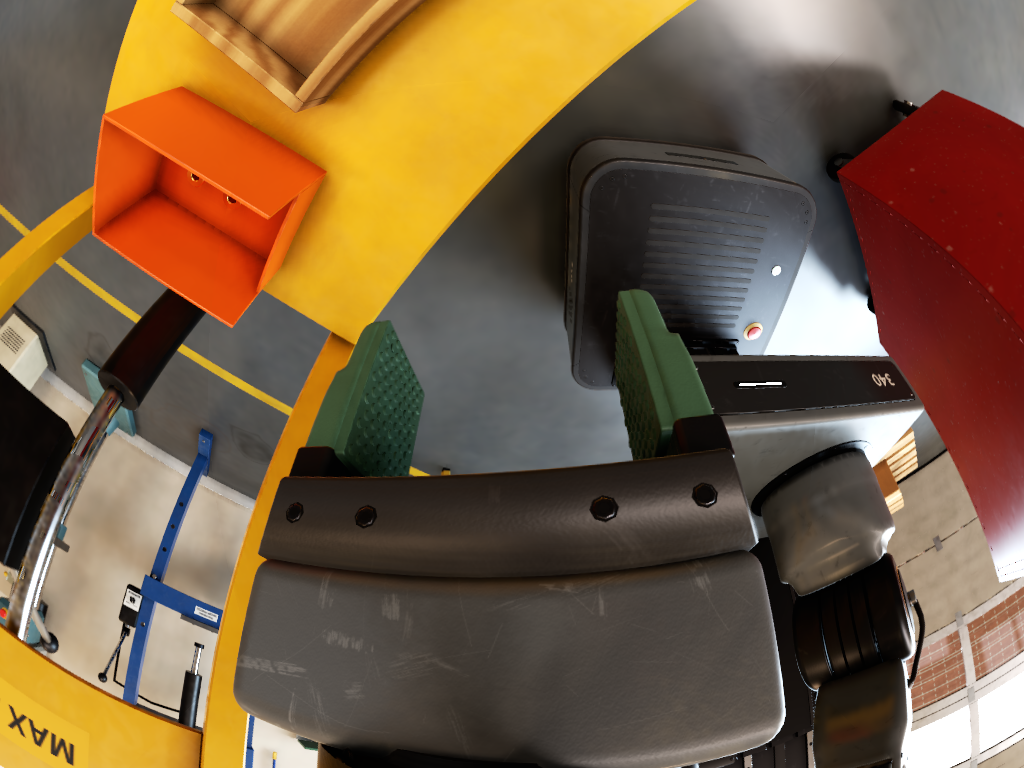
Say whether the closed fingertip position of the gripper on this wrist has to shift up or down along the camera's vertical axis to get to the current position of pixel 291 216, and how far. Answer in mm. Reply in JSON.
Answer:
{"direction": "up", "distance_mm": 152}

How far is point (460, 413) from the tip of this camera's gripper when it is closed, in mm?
1209

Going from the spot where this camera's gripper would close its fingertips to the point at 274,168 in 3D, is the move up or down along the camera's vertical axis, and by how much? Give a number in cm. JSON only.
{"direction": "up", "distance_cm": 18.9}

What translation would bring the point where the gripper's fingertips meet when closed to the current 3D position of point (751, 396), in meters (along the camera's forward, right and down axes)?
(0.133, 0.189, 0.022)

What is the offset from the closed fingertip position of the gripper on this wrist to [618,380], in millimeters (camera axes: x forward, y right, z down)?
(2, 38, 11)

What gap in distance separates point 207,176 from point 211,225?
189mm

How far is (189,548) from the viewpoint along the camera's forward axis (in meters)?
1.578

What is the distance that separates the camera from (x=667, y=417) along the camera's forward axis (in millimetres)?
79

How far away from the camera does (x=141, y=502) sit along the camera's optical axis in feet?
4.813

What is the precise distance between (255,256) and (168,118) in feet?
0.692

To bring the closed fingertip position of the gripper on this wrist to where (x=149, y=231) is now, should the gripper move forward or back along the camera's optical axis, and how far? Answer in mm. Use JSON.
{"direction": "forward", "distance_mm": 150}

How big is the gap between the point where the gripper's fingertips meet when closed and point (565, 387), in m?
1.099

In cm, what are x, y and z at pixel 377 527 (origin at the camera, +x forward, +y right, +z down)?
(6.4, -2.4, 2.6)

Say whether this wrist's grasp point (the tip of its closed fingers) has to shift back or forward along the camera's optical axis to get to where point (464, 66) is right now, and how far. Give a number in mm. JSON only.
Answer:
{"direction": "forward", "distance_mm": 130}

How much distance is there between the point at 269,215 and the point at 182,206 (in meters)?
0.251

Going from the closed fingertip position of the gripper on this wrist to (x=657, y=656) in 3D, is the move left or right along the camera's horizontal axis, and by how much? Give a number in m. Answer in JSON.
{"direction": "right", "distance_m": 0.021}

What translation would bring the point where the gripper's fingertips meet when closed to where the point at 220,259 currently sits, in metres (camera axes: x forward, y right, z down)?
(0.215, -0.339, -0.133)

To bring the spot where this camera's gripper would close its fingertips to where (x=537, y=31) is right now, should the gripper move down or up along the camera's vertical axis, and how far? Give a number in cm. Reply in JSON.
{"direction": "up", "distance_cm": 29.2}

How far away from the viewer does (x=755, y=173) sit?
493 millimetres

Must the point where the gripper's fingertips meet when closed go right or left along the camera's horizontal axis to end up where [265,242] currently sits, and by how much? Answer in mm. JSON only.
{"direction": "left", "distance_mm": 296}
